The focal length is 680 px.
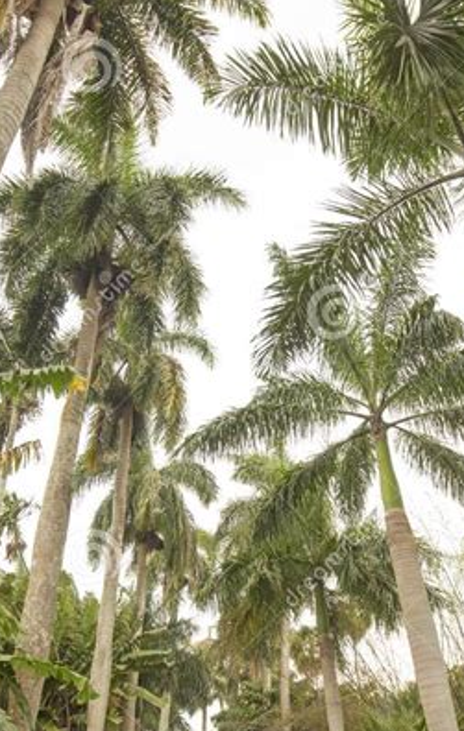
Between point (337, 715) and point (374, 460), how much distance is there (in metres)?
6.45

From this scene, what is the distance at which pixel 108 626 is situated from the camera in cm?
1499

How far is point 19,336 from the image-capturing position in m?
15.2

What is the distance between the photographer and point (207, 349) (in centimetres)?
2036

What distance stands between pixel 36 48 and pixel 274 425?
7.27 meters

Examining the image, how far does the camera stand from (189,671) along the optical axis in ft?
95.5

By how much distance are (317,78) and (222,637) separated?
12504mm

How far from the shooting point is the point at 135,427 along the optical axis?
19.1m

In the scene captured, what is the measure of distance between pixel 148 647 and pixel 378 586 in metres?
8.59

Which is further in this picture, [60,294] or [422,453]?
[60,294]

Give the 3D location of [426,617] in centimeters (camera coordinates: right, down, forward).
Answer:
(302, 393, 1020)

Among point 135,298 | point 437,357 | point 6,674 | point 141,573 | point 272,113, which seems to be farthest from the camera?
point 141,573

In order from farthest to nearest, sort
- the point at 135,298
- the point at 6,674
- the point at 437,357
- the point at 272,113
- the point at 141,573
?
1. the point at 141,573
2. the point at 135,298
3. the point at 437,357
4. the point at 272,113
5. the point at 6,674

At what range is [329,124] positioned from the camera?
28.8 ft

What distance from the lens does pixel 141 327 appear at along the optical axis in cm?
1561

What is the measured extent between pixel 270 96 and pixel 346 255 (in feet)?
6.98

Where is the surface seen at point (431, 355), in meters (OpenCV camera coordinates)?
(3.50, -0.13, 12.16)

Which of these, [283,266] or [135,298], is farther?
[135,298]

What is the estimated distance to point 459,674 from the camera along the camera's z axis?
17150 millimetres

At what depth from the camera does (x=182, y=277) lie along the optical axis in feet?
51.9

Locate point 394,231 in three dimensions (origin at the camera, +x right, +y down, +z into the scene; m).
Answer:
(2.11, -1.69, 9.18)

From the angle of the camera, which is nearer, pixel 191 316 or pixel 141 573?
pixel 191 316

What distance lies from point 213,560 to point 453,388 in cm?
1258
